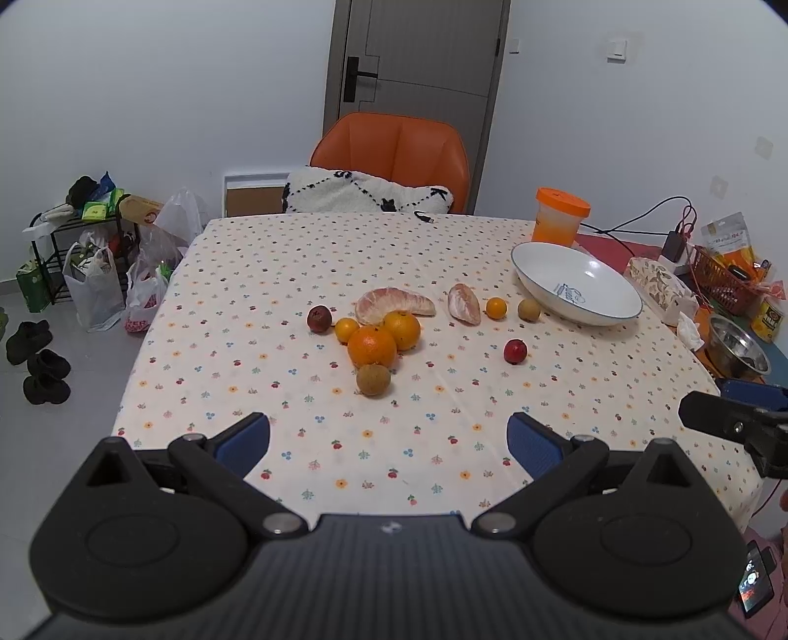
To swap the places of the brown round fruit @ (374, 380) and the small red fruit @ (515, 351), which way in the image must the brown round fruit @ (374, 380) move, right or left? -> Right.
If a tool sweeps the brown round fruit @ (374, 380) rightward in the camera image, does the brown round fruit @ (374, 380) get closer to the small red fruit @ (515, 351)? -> Yes.
